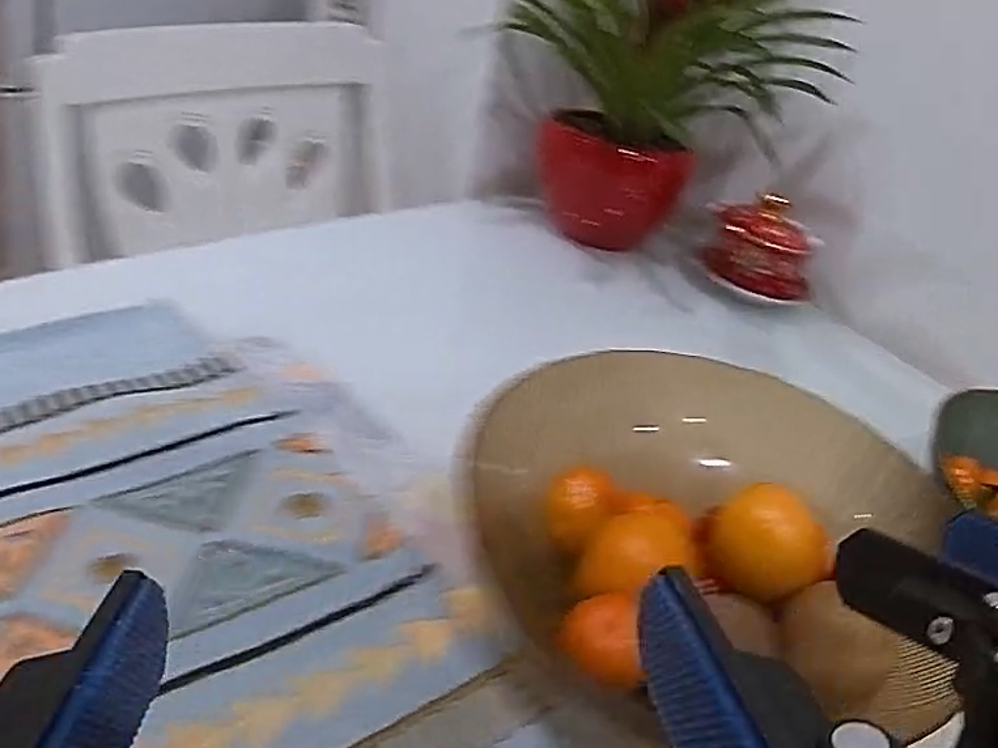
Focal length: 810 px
If the robot picked up the red plant pot at (603, 191), it would carry it to the green bowl at (996, 428) by moving it to the right in the frame.
With the green bowl at (996, 428) as reference, camera depth of the red plant pot at (603, 191): farther.
the on-screen vertical direction for getting the red plant pot at (603, 191) to the green bowl at (996, 428) is down
